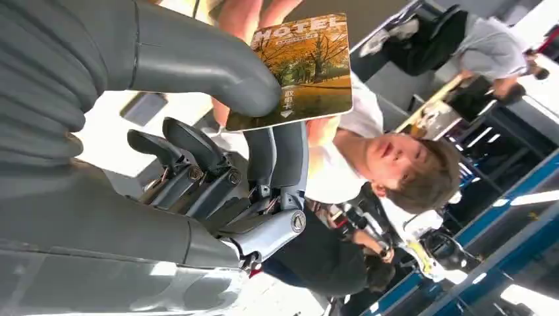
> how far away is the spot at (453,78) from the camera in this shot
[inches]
around 95 inches
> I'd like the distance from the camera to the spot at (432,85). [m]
around 2.54 metres
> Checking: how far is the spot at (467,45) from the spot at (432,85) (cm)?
around 51 centimetres
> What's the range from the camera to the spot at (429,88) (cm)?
around 254 centimetres
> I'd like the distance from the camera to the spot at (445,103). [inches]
around 101 inches
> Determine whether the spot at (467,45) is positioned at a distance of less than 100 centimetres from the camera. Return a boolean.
false
